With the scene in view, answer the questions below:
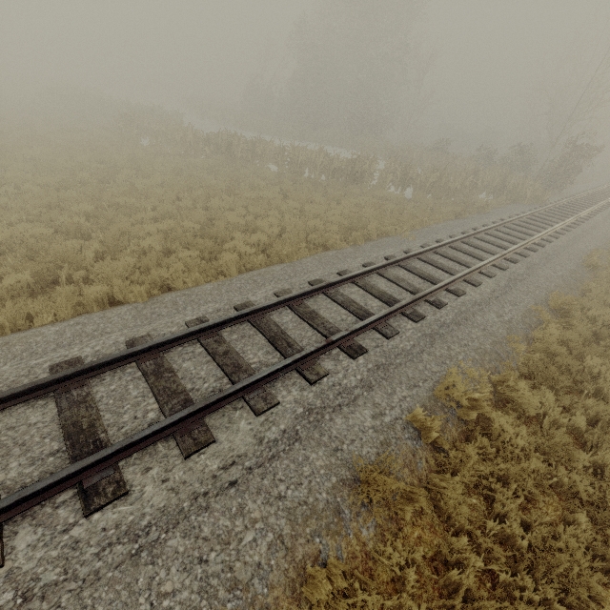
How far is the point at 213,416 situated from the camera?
14.1 feet

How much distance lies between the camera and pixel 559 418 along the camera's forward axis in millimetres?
5516

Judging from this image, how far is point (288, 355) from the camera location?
17.6 feet

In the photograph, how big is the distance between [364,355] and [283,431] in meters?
2.18

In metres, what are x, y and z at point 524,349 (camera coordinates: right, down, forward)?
(4.88, 0.98, 6.78)

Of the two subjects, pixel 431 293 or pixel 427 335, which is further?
pixel 431 293

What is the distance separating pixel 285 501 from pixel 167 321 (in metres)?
3.84

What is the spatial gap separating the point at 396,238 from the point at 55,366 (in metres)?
10.6

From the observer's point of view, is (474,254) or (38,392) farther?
(474,254)

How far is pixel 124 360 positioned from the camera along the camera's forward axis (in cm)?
480

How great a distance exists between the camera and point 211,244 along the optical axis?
898 centimetres

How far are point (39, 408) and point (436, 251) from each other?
1061cm

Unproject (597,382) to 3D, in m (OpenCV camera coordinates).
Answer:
(6.25, 1.66, 6.52)

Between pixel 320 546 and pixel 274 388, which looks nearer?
pixel 320 546

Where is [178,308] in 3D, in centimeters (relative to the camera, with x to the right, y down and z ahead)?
(-266, 7, 643)

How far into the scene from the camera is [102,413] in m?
4.12

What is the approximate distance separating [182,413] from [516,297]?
910 cm

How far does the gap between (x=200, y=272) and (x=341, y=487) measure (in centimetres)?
637

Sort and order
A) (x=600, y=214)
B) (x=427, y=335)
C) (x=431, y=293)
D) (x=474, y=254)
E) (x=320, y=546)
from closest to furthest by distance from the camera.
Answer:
(x=320, y=546) → (x=427, y=335) → (x=431, y=293) → (x=474, y=254) → (x=600, y=214)

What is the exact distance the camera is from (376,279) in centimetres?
823

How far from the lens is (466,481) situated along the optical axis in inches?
163

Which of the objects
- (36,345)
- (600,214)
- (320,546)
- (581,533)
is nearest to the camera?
(320,546)

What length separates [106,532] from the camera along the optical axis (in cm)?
310
